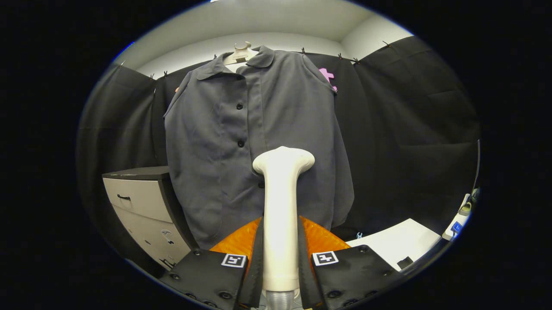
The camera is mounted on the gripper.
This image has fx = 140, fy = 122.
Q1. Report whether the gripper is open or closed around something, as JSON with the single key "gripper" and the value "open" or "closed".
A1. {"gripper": "closed"}

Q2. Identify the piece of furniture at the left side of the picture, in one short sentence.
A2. It is a white cabinet with a dark top and a dark handle.

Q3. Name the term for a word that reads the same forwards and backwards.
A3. A palindrome

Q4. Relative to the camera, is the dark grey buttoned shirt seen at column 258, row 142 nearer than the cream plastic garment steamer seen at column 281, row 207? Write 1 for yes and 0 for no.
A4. 0

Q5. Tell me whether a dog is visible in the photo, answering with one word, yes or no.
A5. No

